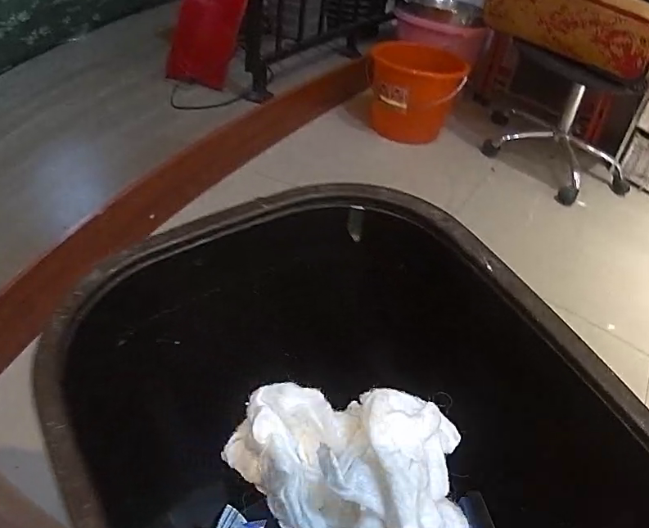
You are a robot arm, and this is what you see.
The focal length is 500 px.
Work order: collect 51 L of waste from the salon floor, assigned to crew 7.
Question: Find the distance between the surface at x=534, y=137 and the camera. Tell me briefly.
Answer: Maybe 148.3 centimetres.

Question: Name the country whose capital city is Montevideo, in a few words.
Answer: Uruguay

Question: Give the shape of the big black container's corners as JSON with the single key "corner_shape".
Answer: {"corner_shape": "rounded"}

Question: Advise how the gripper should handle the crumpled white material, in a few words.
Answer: Pinch it gently, then lift slowly.

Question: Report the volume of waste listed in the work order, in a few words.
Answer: 51 L

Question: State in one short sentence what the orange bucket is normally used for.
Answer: It is normally used for holding or carrying water and other materials.

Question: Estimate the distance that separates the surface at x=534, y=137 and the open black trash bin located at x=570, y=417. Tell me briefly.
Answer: approx 148.2 centimetres

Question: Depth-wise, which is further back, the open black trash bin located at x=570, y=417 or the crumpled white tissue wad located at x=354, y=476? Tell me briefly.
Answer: The open black trash bin.

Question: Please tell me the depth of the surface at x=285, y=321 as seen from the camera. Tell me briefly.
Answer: 28.5 centimetres.

